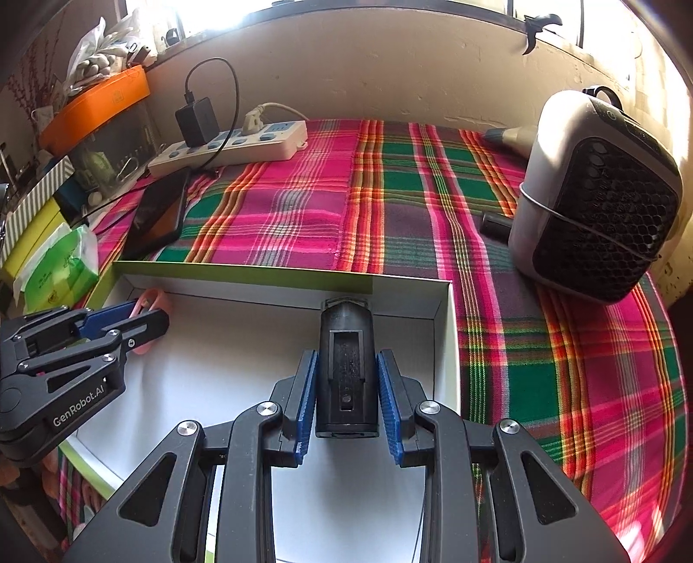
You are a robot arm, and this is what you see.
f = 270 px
When you look at this photo, can you tell me which of the two, point <205, 390> or point <468, 289>, is positioned farther away from the camera that took it?
=> point <468, 289>
How far is point <189, 269> from me, looking through this camera?
=> 5.7 inches
Along the viewing direction, how far away is point <539, 142>?
=> 3.9 inches
Would point <268, 317> be farther from the viewpoint than point <358, 250>?
=> no
i need the depth for point <562, 246>
=> 4.6 inches
